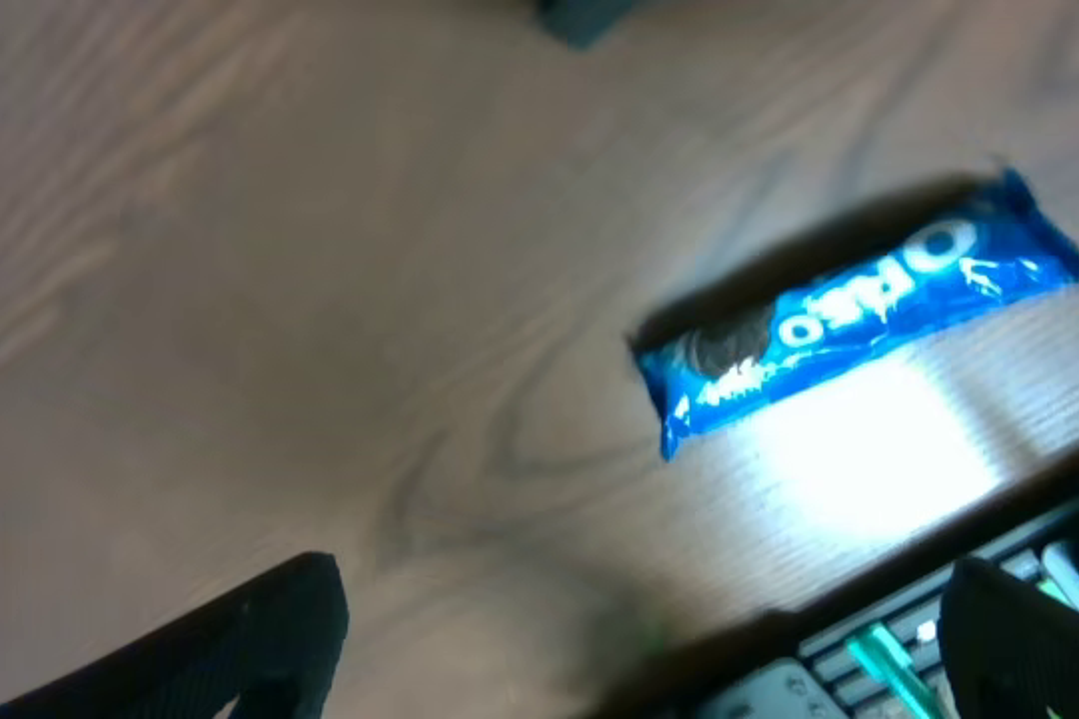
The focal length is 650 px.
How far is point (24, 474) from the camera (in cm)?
38.5
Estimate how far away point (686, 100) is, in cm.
27.9
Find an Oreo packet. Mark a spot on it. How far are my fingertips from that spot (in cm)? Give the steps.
Where the fingertips would meet: pixel (630, 589), depth ≈ 9.5 cm
Oreo packet: pixel (988, 256), depth ≈ 24.4 cm
Ahead = object depth - fingertip depth = 24.4 - 9.5 = 14.9 cm
Right of the fingertips ≈ 13.4 cm
Down from the fingertips ≈ -7.3 cm
Total distance = √(ahead² + right² + down²) = √(14.9² + 13.4² + (-7.3)²) = 21.3 cm
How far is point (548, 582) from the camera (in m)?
0.37
